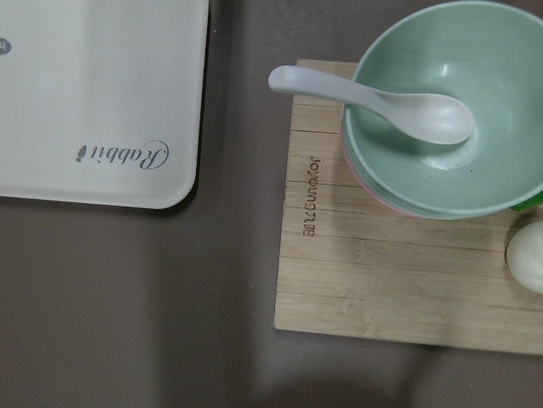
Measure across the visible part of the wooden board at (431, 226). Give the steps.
Real size ≈ 20.1 cm
Endpoints: (283, 212), (513, 234)
Size in pixels = √((513 − 283)² + (234 − 212)²) = 231 px
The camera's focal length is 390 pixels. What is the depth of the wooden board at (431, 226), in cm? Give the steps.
Distance from the camera = focal length × real size / size in pixels = 390 × 20.1 / 231 = 33.9 cm
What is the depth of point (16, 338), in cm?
37.1
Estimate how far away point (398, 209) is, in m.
0.273
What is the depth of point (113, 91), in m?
0.369
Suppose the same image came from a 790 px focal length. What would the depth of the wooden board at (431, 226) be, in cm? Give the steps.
Distance from the camera = focal length × real size / size in pixels = 790 × 20.1 / 231 = 68.7 cm
